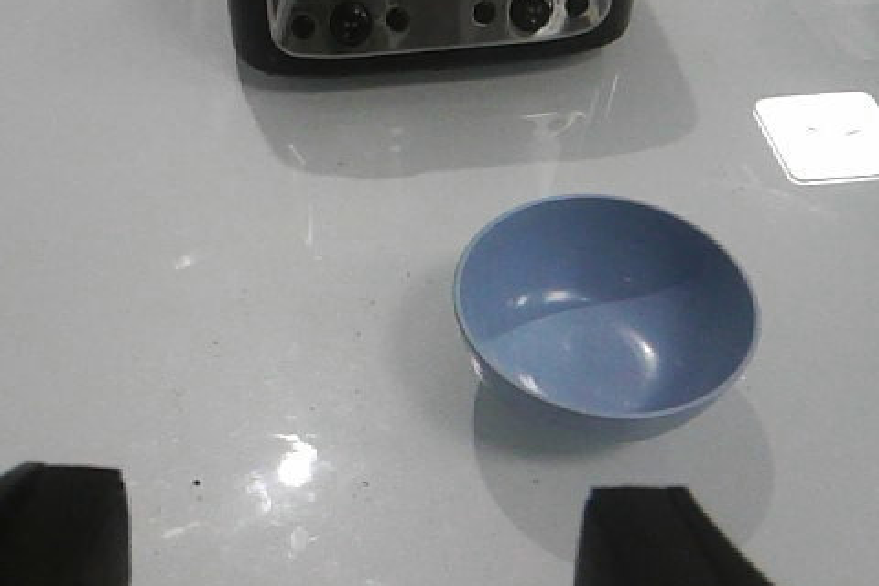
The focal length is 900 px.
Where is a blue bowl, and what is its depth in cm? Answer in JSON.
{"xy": [605, 312], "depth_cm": 46.0}
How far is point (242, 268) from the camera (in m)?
0.50
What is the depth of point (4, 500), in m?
0.10
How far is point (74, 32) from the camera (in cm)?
65.7
